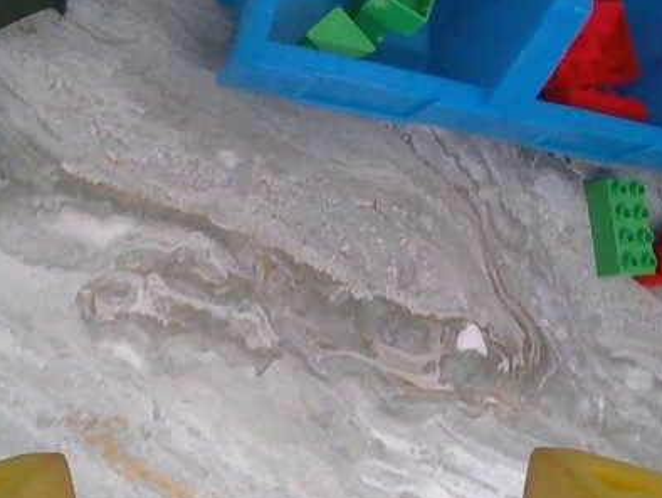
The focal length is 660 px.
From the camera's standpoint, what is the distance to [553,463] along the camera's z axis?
86mm

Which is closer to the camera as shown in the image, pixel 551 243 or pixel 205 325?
pixel 205 325

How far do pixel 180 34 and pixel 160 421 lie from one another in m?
0.20

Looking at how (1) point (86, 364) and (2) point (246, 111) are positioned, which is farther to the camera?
(2) point (246, 111)

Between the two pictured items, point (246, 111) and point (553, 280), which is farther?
point (553, 280)

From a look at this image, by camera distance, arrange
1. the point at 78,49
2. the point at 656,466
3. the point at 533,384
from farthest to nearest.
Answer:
the point at 656,466 → the point at 533,384 → the point at 78,49

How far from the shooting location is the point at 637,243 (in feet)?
1.45

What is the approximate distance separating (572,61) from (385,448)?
266 millimetres

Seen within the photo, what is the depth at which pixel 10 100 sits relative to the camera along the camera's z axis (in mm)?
314

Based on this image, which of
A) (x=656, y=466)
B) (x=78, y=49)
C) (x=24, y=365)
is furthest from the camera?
(x=656, y=466)

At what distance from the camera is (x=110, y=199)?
0.33m

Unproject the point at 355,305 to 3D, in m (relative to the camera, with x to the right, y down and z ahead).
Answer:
(0.013, 0.032, 0.373)

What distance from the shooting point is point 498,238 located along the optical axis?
422 millimetres

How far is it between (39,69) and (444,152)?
0.24m

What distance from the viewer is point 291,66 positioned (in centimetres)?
31.8

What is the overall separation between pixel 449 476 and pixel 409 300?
0.10 meters

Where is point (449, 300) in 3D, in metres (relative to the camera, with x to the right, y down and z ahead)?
(0.070, 0.030, 0.399)

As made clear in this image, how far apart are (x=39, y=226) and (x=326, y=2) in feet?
0.69

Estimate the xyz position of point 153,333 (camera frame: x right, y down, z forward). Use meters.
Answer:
(-0.089, 0.042, 0.325)

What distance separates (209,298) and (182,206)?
5.0cm

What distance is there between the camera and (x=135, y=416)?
0.32 metres

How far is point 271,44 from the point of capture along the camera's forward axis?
0.31m

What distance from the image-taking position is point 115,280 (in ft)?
1.05
